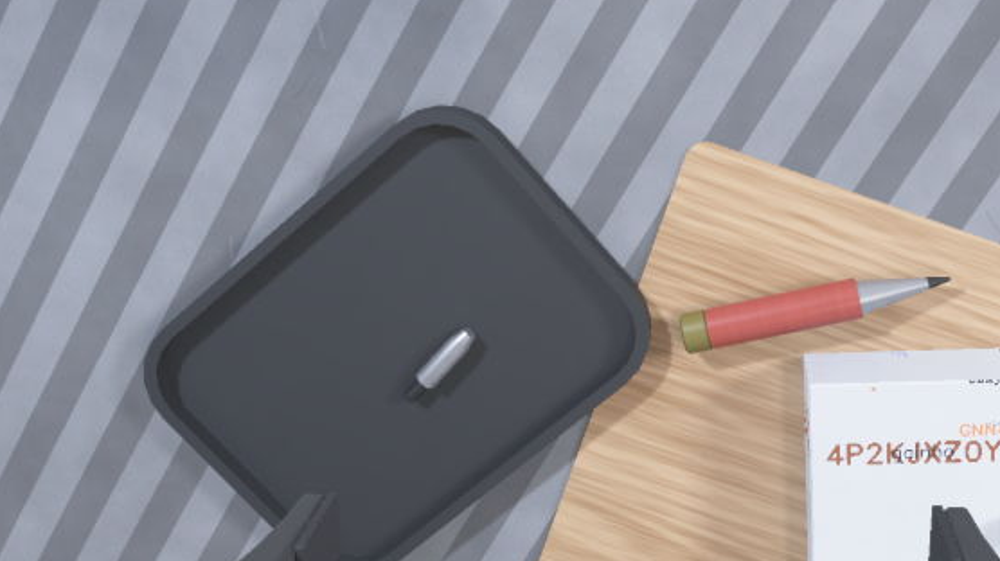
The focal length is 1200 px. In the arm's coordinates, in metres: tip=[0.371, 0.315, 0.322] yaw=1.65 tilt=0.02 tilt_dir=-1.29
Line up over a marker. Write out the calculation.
Marker: pixel (795, 311)
Spot straight below the gripper: (688, 145)
Gap right in the picture ≈ 0.043 m
Gap up in the picture ≈ -0.062 m
Picture right, in the arm's axes = (cos(yaw), sin(yaw)) = (cos(1.65), sin(1.65)) = (-0.079, 0.997)
Picture up, in the arm's axes = (-sin(yaw), cos(yaw)) = (-0.997, -0.079)
Move = gap right × picture right + gap up × picture up = 0.043 × (-0.079, 0.997) + (-0.062) × (-0.997, -0.079) = (0.058, 0.048) m
Goal = tip + move = (0.371, 0.315) + (0.058, 0.048) = (0.429, 0.363) m
Distance to move = √(0.058² + 0.048²) = 0.075 m
Already lined up (within 0.02 m)? 0.075 ≥ 0.02, so no
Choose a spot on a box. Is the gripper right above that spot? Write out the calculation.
Box: pixel (957, 454)
Spot straight below the gripper: (688, 145)
Gap right in the picture ≈ 0.106 m
Gap up in the picture ≈ -0.113 m
Picture right, in the arm's axes = (cos(yaw), sin(yaw)) = (cos(1.65), sin(1.65)) = (-0.079, 0.997)
Picture up, in the arm's axes = (-sin(yaw), cos(yaw)) = (-0.997, -0.079)
Move = gap right × picture right + gap up × picture up = 0.106 × (-0.079, 0.997) + (-0.113) × (-0.997, -0.079) = (0.104, 0.115) m
Goal = tip + move = (0.371, 0.315) + (0.104, 0.115) = (0.475, 0.430) m
Distance to move = √(0.104² + 0.115²) = 0.155 m
Lined up (within 0.02 m)? 0.155 ≥ 0.02, so no
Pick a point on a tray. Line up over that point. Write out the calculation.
Tray: pixel (375, 313)
Spot straight below the gripper: (688, 145)
Gap right in the picture ≈ -0.128 m
Gap up in the picture ≈ -0.072 m
Picture right, in the arm's axes = (cos(yaw), sin(yaw)) = (cos(1.65), sin(1.65)) = (-0.079, 0.997)
Picture up, in the arm's axes = (-sin(yaw), cos(yaw)) = (-0.997, -0.079)
Move = gap right × picture right + gap up × picture up = -0.128 × (-0.079, 0.997) + (-0.072) × (-0.997, -0.079) = (0.082, -0.122) m
Goal = tip + move = (0.371, 0.315) + (0.082, -0.122) = (0.453, 0.193) m
Distance to move = √(0.082² + (-0.122)²) = 0.147 m
Already lined up (within 0.02 m)? 0.147 ≥ 0.02, so no
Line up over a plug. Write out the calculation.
Plug: pixel (441, 364)
Spot straight below the gripper: (688, 145)
Gap right in the picture ≈ -0.099 m
Gap up in the picture ≈ -0.089 m
Picture right, in the arm's axes = (cos(yaw), sin(yaw)) = (cos(1.65), sin(1.65)) = (-0.079, 0.997)
Picture up, in the arm's axes = (-sin(yaw), cos(yaw)) = (-0.997, -0.079)
Move = gap right × picture right + gap up × picture up = -0.099 × (-0.079, 0.997) + (-0.089) × (-0.997, -0.079) = (0.097, -0.092) m
Goal = tip + move = (0.371, 0.315) + (0.097, -0.092) = (0.468, 0.223) m
Distance to move = √(0.097² + (-0.092)²) = 0.134 m
Already lined up (within 0.02 m)? 0.134 ≥ 0.02, so no
